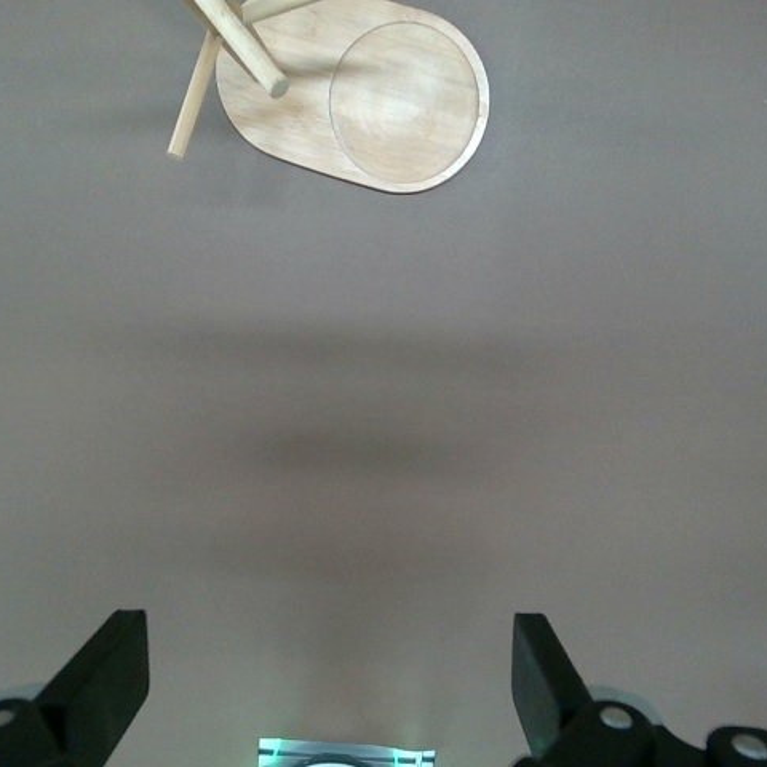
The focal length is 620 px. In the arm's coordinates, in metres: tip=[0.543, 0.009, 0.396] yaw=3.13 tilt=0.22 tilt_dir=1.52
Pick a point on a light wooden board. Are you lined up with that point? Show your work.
Light wooden board: pixel (384, 111)
Spot straight below the gripper: (364, 322)
Error right in the image ≈ 0.019 m
Error up in the image ≈ 0.171 m
Image right, in the arm's axes = (cos(yaw), sin(yaw)) = (cos(3.13), sin(3.13)) = (-1.000, 0.012)
Image up, in the arm's axes = (-sin(yaw), cos(yaw)) = (-0.012, -1.000)
Move = error right * image right + error up * image up = 0.019 * (-1.000, 0.012) + 0.171 * (-0.012, -1.000) = (-0.021, -0.171) m
Goal = tip + move = (0.543, 0.009) + (-0.021, -0.171) = (0.522, -0.162) m
Distance to move = sqrt((-0.021)^2 + (-0.171)^2) = 0.172 m
Lined up (within 0.02 m)? 0.172 >= 0.02, so no
